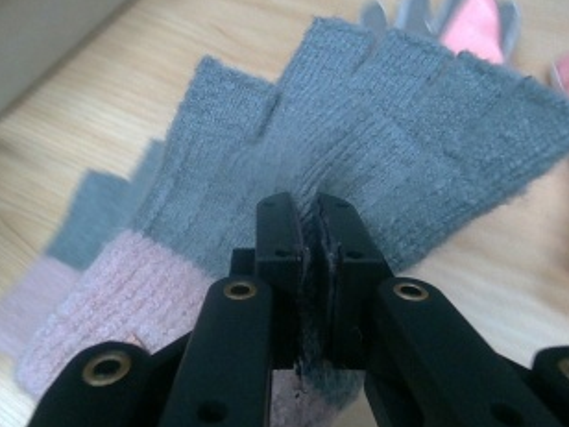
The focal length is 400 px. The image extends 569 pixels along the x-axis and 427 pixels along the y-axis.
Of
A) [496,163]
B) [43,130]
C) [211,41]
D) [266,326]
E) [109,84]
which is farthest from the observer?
[211,41]

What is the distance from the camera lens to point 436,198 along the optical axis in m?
0.110

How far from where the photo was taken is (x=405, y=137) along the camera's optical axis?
119 mm

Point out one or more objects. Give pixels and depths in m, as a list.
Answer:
- grey bin (10,45): 0.273 m

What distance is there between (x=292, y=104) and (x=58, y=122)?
23.0 centimetres

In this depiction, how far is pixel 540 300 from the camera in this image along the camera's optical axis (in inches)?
8.57

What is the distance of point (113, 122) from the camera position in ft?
0.947

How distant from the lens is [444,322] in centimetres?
6.4

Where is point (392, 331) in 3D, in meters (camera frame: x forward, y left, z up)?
(0.065, -0.017, -0.019)

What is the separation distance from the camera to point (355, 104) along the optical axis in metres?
0.129

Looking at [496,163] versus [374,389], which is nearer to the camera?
[374,389]

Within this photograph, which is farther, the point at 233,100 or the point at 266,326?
the point at 233,100

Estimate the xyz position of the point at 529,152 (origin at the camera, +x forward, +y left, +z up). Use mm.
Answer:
(103, -61, 15)

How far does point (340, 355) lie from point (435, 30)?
277 mm

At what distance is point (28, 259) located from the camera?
9.13 inches

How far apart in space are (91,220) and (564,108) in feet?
0.748

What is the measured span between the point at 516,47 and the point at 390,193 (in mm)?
286

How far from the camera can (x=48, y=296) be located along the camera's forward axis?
21.3 cm
